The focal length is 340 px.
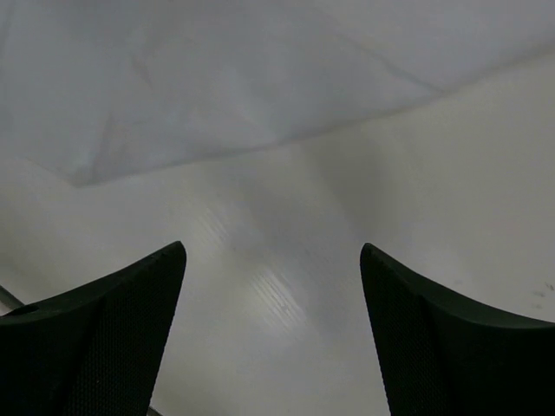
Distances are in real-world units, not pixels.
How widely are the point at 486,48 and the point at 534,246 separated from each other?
17.6 cm

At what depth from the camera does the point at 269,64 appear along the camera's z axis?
23.3cm

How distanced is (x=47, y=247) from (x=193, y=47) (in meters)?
0.209

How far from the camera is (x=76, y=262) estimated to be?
0.958 ft

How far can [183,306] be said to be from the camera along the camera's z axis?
1.023 feet

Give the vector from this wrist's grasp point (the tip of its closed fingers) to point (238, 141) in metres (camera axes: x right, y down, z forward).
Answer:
(-0.029, -0.066, 0.104)

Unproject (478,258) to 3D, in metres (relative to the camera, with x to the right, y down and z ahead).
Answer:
(0.170, 0.047, 0.297)

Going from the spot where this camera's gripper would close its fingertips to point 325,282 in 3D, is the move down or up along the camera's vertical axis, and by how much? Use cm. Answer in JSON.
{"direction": "down", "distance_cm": 4.9}

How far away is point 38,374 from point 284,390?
341mm

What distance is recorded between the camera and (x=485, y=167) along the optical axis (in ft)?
0.868

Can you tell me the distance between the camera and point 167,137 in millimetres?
251

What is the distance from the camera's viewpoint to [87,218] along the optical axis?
0.907 ft

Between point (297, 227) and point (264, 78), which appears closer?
point (264, 78)

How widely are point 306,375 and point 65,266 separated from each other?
0.252 metres

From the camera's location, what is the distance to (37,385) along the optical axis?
0.207 ft

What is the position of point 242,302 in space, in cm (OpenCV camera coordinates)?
(-3.9, 8.8, 31.1)

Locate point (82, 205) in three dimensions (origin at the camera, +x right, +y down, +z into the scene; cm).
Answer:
(-16.3, 0.0, 27.2)

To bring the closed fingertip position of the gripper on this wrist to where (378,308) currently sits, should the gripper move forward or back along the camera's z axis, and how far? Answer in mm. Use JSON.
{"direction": "back", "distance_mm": 31}

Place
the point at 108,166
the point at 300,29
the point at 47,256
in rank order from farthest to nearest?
the point at 47,256
the point at 108,166
the point at 300,29

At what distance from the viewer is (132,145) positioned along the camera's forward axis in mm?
253

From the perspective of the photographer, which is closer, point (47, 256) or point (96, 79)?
point (96, 79)

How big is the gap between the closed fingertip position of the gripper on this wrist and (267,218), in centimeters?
12.9

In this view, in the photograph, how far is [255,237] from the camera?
285 millimetres

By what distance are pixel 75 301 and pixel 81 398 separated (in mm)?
22

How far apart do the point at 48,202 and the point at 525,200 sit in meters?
0.388

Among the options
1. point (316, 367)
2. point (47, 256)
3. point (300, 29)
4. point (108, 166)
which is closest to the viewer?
point (300, 29)

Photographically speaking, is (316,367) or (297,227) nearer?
(297,227)
